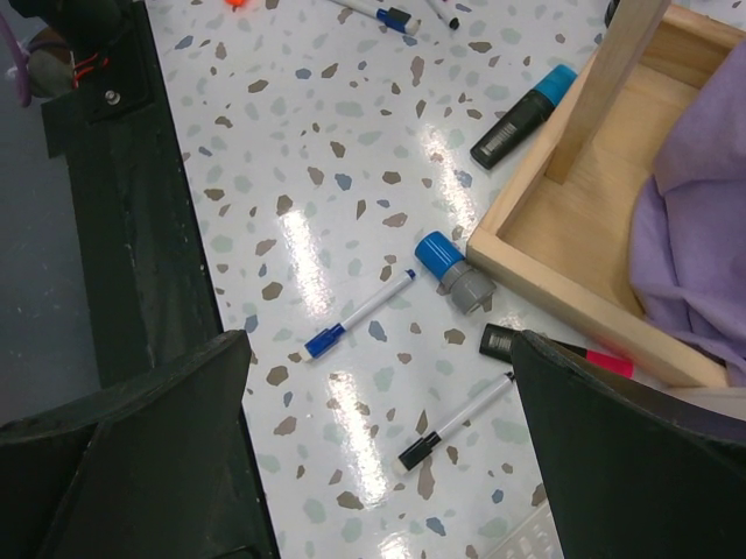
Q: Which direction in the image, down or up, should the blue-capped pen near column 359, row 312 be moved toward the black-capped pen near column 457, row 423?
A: down
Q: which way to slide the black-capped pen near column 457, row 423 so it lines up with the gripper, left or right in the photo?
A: left
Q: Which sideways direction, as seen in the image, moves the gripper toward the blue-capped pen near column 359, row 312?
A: left
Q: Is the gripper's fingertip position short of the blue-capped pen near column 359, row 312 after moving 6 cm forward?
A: yes
